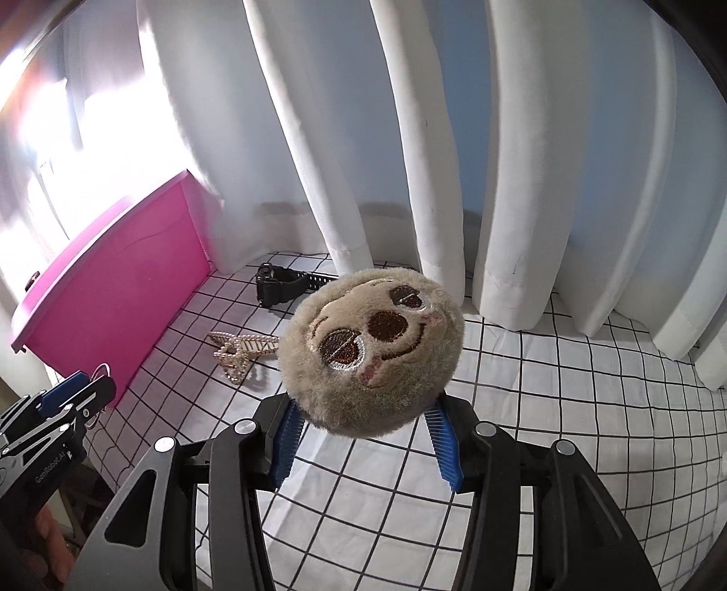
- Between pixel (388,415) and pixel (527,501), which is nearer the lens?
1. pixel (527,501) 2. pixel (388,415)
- 2.
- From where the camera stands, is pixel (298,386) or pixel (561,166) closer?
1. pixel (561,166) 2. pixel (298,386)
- 2.
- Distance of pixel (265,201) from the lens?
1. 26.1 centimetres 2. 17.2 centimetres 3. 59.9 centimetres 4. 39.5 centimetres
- 4.
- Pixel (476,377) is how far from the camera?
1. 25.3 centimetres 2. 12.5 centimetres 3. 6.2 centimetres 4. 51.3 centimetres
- 1.
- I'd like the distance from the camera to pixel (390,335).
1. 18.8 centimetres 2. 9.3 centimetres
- 2.
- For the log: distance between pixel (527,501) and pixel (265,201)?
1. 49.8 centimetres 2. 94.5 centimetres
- 1.
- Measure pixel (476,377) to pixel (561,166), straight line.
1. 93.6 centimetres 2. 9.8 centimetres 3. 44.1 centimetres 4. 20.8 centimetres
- 4.
